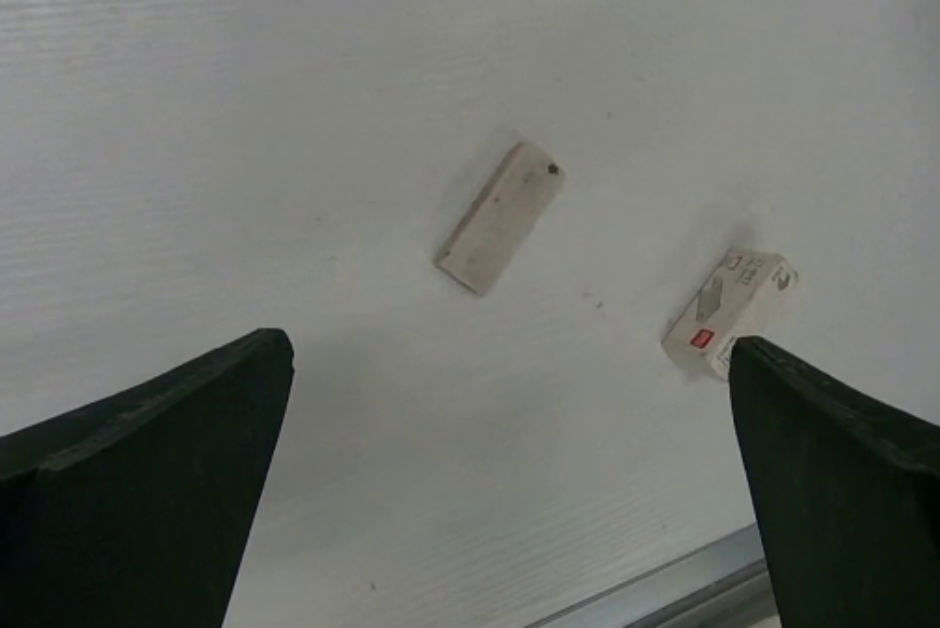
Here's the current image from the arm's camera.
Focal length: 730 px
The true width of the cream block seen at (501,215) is 2.2 cm.
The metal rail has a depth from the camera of 32.5 cm.
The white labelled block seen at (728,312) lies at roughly 28.5 cm from the camera.
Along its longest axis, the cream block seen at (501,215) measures 5.5 cm.
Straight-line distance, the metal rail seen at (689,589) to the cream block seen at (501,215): 19.6 cm.
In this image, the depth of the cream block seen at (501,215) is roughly 25.1 cm.
